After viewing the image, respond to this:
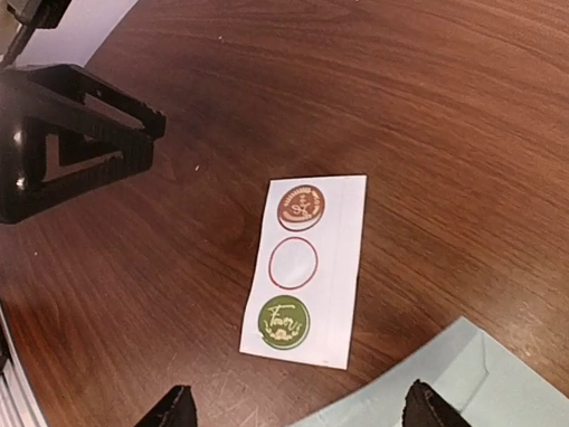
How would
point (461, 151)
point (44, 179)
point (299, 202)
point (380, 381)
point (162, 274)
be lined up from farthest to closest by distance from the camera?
1. point (162, 274)
2. point (299, 202)
3. point (461, 151)
4. point (380, 381)
5. point (44, 179)

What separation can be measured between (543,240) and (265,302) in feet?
0.539

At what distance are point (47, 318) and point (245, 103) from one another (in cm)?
29.0

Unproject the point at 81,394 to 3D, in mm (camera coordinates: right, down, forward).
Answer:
(-177, 157, 271)

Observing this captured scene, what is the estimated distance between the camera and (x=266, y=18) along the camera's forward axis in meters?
0.334

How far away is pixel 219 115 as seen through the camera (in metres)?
0.308

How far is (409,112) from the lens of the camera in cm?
23.1

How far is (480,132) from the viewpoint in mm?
204

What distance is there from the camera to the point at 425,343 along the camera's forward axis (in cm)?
17.9

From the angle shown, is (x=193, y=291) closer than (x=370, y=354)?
No

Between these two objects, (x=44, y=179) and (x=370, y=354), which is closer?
(x=44, y=179)

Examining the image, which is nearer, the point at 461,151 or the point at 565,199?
the point at 565,199

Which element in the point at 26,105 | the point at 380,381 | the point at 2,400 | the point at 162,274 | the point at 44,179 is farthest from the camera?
the point at 2,400

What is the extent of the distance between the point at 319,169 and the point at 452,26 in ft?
0.491

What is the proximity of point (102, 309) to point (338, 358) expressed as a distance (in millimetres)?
208

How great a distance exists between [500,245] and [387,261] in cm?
6.4

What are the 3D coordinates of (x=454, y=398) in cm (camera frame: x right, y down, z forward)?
(8.4, 9.3, 16.1)

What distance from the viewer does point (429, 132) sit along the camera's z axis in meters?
0.219

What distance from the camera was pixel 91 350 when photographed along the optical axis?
0.283 meters

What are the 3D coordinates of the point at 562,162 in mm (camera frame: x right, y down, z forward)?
(158, -28, 174)

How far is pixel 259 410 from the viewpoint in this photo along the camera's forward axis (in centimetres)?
20.4

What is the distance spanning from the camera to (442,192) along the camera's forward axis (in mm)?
203

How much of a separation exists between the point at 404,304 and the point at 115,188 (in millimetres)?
279
